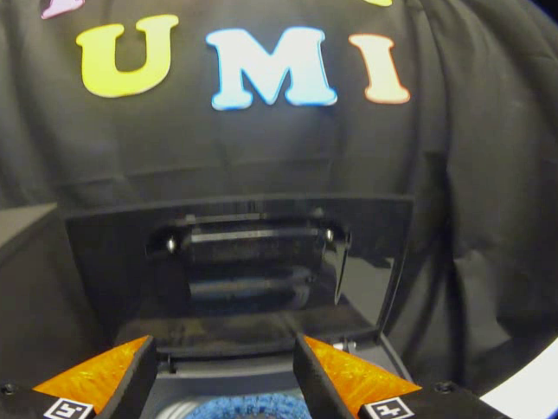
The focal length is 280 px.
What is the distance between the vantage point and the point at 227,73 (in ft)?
2.251

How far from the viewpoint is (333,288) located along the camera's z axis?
11.95 inches

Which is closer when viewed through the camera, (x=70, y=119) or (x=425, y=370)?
(x=70, y=119)

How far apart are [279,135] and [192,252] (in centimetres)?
58.3

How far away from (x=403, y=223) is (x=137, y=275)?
0.292 metres

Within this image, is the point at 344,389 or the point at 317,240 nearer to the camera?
the point at 344,389

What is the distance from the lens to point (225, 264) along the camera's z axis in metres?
0.262

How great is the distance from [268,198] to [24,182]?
809mm

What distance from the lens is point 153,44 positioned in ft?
2.063

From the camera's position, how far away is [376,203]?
0.282 m

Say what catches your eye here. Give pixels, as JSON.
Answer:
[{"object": "blue-lined drum", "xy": [240, 414]}]

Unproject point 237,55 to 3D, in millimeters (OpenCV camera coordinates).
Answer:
(-93, -493, 675)

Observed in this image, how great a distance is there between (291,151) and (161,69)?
456mm

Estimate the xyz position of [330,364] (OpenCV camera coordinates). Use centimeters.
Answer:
(2.6, 7.7, 10.6)

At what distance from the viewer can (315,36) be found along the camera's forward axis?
2.231ft

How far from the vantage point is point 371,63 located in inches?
29.04

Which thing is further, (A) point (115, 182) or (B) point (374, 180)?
(B) point (374, 180)

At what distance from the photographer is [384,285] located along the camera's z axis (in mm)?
328
